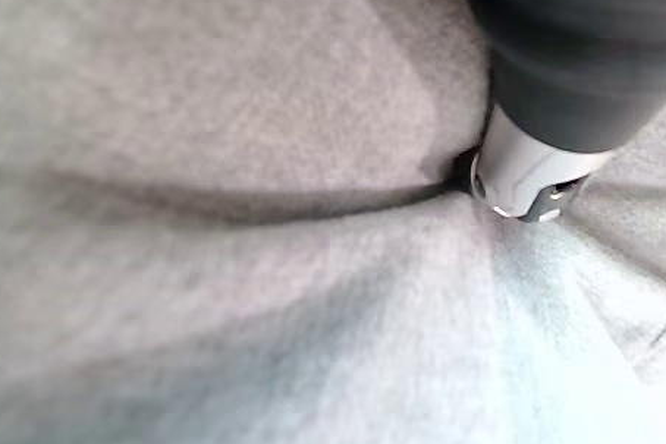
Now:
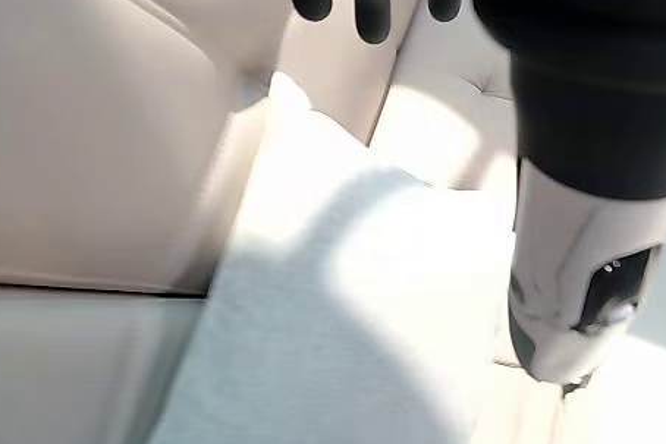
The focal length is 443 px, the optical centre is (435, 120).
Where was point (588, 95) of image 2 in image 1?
on the gripper
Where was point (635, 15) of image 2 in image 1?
on the gripper
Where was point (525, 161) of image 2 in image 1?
on the gripper
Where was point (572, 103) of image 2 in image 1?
on the gripper
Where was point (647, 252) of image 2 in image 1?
on the gripper
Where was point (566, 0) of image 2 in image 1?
on the gripper
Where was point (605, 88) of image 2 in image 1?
on the gripper
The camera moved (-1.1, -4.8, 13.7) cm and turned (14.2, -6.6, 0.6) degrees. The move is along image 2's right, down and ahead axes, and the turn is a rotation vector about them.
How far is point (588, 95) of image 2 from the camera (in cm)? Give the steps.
In image 1: it moves with the camera, so can't triangulate
Depth ~ 7.2 cm
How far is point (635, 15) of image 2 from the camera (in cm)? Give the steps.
In image 1: it moves with the camera, so can't triangulate
Depth ~ 6.1 cm
